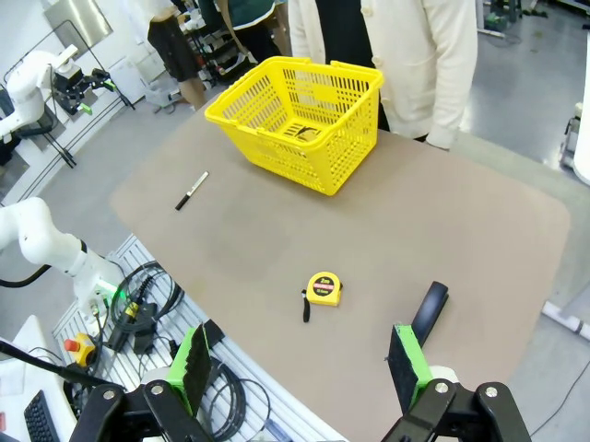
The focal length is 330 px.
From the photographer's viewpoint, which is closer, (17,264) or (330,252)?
(330,252)

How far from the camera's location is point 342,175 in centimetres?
69.3

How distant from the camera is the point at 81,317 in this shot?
95.8 centimetres

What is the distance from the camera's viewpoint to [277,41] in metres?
2.333

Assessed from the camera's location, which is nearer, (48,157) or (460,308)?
(460,308)

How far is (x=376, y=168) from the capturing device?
727mm

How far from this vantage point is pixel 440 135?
72.1 cm

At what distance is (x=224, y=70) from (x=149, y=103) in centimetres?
123.4

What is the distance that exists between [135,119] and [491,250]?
152.61 inches

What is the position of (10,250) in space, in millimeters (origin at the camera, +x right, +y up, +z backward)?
(-3384, -261, -2930)

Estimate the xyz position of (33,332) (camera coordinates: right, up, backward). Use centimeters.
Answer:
(-95.0, -37.7, -90.5)

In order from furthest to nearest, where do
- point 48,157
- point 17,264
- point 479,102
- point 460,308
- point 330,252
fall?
point 48,157
point 17,264
point 479,102
point 330,252
point 460,308

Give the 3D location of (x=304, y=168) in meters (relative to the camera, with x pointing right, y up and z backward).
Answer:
(0.019, 0.120, -0.663)

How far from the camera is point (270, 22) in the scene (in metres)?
2.101

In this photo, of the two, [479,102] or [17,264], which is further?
[17,264]

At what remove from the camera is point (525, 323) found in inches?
17.61

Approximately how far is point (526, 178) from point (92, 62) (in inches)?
177.40

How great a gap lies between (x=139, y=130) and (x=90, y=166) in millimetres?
703

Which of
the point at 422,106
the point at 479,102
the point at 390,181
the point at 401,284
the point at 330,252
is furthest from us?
the point at 479,102

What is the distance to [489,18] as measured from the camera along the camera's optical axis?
243.0 cm

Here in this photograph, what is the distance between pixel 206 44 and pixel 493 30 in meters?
2.832

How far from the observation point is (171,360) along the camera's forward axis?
30.55 inches

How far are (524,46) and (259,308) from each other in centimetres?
328.9
